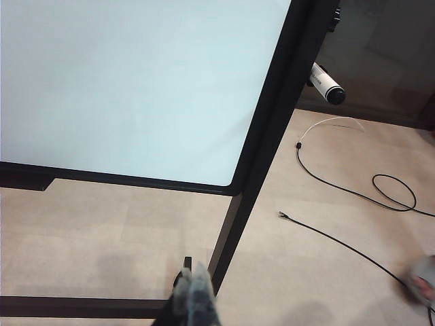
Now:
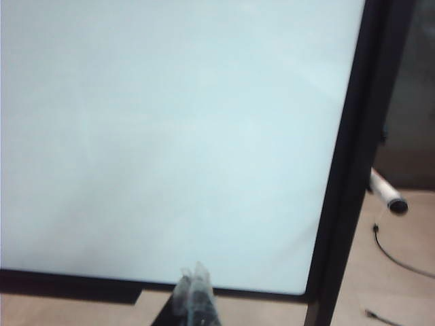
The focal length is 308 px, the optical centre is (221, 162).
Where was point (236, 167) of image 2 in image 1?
[170, 41]
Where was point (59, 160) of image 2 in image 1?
out of view
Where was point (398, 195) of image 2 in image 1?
[337, 84]
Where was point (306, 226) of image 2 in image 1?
[240, 119]
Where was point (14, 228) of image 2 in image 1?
out of view
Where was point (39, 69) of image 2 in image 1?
out of view
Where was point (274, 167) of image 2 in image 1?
[214, 47]
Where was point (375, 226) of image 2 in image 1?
[298, 143]
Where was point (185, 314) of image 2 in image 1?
on the gripper
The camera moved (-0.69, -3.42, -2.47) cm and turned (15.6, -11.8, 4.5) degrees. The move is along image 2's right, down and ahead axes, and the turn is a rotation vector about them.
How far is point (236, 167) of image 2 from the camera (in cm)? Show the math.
In image 1: (170, 41)
Lens distortion: small
Corrected for the turn = (170, 41) rotated by (-15.6, 11.8, -4.5) degrees = (230, 133)
Disparity in y = 133 - 167 = -34 px
Pixels from centre = 133 - 162 = -29 px
Depth = (focal length * move down - pixels from centre * move ahead) / disparity = (308 * (-3.42) - (-29) * (-2.47)) / (-34) = (-1053.36 - 71.63) / (-34) = -1124.99 / (-34) = 33.1 cm
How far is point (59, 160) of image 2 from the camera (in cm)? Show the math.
In image 1: out of view, so can't triangulate
Estimated depth: about 35.0 cm
